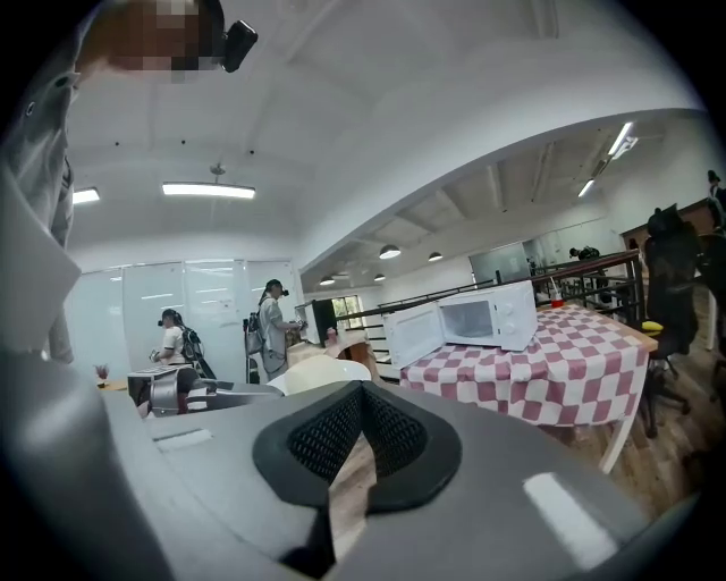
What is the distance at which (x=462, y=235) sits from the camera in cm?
491.5

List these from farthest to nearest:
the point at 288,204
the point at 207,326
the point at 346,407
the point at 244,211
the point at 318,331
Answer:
the point at 288,204, the point at 244,211, the point at 207,326, the point at 318,331, the point at 346,407

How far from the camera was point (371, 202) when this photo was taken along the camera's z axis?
2.183 meters

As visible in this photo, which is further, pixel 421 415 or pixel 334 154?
pixel 334 154

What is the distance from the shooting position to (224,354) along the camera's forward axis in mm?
2334

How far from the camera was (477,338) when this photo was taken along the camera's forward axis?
2.379 ft

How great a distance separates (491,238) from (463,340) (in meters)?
5.234

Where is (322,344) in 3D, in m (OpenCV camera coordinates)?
(-0.397, 0.506, 1.614)

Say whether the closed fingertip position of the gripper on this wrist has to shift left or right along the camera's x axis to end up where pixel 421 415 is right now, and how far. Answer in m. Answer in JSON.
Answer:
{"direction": "right", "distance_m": 0.033}

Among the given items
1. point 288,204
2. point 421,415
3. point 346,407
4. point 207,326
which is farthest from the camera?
point 288,204

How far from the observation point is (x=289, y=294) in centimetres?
340.2

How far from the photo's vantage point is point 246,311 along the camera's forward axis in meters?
2.755

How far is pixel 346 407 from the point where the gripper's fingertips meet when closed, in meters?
0.024

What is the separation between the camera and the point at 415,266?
5847 millimetres

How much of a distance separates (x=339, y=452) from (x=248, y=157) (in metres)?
3.476

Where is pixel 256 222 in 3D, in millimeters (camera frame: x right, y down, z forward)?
(-2217, -1454, 3099)

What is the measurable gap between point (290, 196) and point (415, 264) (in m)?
4.413

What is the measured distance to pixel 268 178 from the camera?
2.588 metres

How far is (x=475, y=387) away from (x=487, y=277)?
559.9 cm

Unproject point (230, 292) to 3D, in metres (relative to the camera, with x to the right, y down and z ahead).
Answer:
(-2.369, -0.009, 2.625)

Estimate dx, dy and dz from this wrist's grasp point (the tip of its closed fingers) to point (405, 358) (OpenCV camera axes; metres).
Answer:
(0.198, 0.243, 0.630)

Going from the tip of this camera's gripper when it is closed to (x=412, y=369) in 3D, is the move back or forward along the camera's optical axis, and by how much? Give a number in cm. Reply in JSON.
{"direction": "forward", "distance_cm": 60.4}

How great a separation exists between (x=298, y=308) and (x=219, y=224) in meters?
2.539

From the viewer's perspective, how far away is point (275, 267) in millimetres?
3265

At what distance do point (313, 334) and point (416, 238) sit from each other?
4.954 meters

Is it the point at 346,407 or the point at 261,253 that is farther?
the point at 261,253

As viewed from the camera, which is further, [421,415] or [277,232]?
[277,232]
